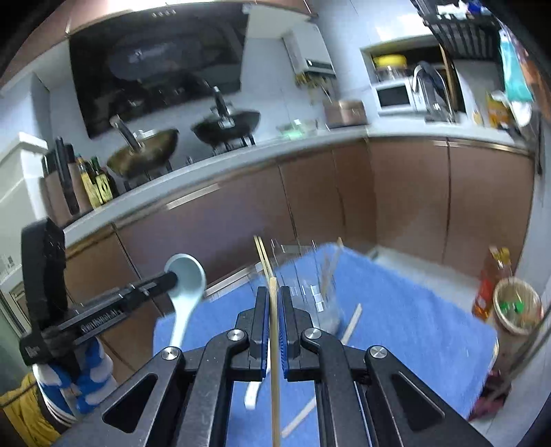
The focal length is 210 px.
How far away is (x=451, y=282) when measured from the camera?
0.828m

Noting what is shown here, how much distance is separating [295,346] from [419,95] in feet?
5.148

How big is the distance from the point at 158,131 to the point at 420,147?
3.582 ft

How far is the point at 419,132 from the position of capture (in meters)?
0.687

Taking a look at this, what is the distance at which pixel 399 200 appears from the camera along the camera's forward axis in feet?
3.170

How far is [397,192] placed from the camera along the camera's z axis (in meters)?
0.953

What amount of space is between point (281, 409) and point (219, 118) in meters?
0.905

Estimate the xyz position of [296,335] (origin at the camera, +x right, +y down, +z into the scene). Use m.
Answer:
(0.010, 0.040, 0.081)

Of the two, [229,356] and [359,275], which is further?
[359,275]

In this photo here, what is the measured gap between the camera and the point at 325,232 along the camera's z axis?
92.6 cm

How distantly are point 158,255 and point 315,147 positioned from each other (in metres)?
0.691

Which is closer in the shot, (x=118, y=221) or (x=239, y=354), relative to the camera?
(x=239, y=354)

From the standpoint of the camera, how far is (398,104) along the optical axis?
106.5 centimetres

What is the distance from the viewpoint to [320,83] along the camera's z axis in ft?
4.310

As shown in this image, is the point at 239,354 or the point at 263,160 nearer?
the point at 239,354

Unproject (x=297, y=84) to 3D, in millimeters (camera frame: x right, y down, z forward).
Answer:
(189, -1154, 1263)

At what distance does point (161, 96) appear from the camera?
0.793 metres

